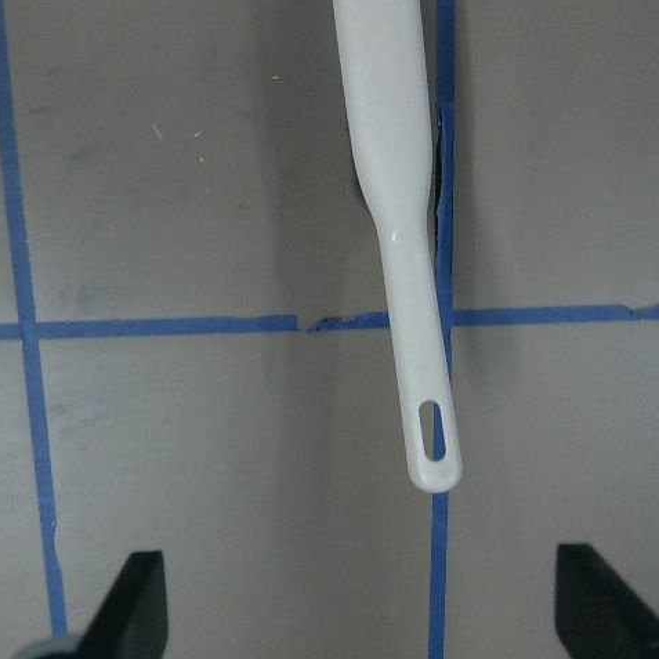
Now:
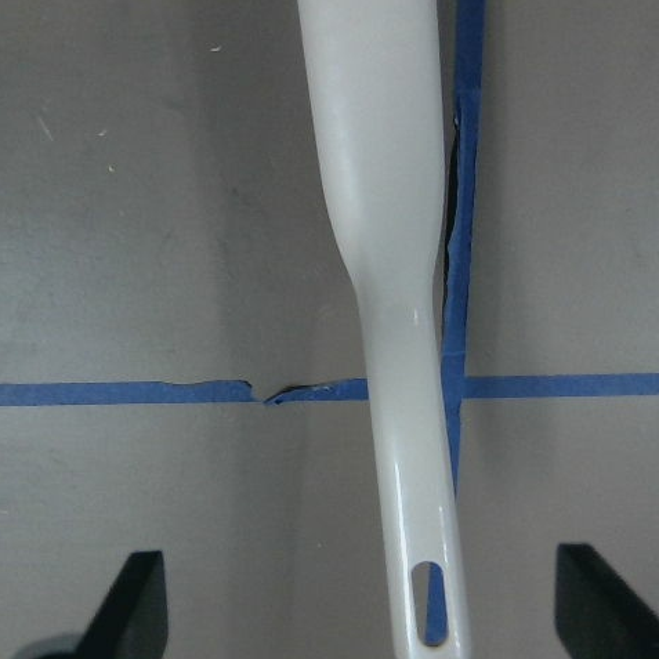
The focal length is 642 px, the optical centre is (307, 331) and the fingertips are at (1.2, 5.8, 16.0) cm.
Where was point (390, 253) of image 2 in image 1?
[399, 193]
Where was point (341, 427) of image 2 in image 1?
[364, 350]
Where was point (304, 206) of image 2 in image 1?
[336, 186]
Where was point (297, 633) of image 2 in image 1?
[330, 523]
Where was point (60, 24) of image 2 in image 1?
[171, 61]
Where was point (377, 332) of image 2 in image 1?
[391, 249]
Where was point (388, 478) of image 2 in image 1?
[401, 345]
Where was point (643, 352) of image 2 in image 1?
[581, 289]
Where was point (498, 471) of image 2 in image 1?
[480, 383]
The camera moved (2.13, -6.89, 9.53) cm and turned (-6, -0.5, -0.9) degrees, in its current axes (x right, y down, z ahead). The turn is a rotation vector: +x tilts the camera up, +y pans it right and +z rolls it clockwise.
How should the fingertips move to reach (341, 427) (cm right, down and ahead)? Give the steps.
Match in image 1: (364, 350)
Lens distortion: small
With the camera's turn undone = (364, 350) rotated by (6, 0.5, 0.9) degrees = (370, 284)
Shift in y = 284 - 427 = -143 px
Pixels from centre = 284 - 331 = -47 px
Depth = (focal length · move down - pixels from centre · move ahead) / shift = (642 · (-6.89) - (-47) · 9.53) / (-143) = (-4423.38 - (-447.91)) / (-143) = -3975.47 / (-143) = 27.8 cm
Right of the camera = (x - centre x) · depth / focal length = (341 - 307) · 27.8 / 642 = 1.5 cm
Down from the camera = (y - centre y) · depth / focal length = (427 - 331) · 27.8 / 642 = 4.2 cm
From the fingertips = (right, down, depth) - fingertips = (1.5, 4.2, 27.8) - (1.2, 5.8, 16.0) = (0.3, -1.6, 11.8) cm
Between the fingers? no
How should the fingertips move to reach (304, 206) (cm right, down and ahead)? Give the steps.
Match in image 1: (336, 186)
Lens distortion: small
With the camera's turn undone = (336, 186) rotated by (6, 0.5, 0.9) degrees = (345, 114)
Shift in y = 114 - 206 = -92 px
Pixels from centre = 114 - 331 = -217 px
Depth = (focal length · move down - pixels from centre · move ahead) / shift = (642 · (-6.89) - (-217) · 9.53) / (-92) = (-4423.38 - (-2068.01)) / (-92) = -2355.37 / (-92) = 25.6 cm
Right of the camera = (x - centre x) · depth / focal length = (304 - 307) · 25.6 / 642 = -0.1 cm
Down from the camera = (y - centre y) · depth / focal length = (206 - 331) · 25.6 / 642 = -5.0 cm
From the fingertips = (right, down, depth) - fingertips = (-0.1, -5.0, 25.6) - (1.2, 5.8, 16.0) = (-1.3, -10.8, 9.6) cm
Between the fingers? no
